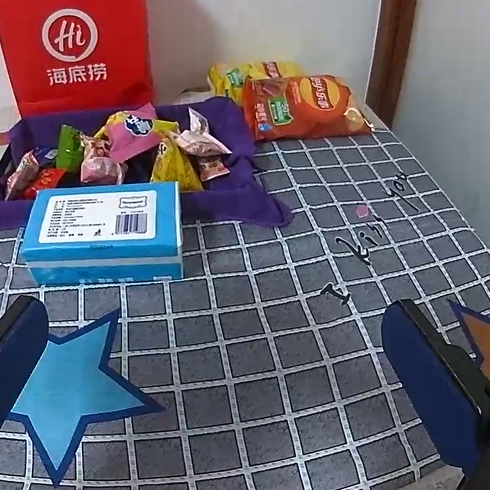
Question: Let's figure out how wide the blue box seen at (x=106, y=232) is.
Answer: About 10 centimetres

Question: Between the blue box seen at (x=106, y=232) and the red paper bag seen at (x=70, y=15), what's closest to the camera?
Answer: The blue box

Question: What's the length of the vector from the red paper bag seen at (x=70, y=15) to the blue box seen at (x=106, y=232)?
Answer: About 33 centimetres

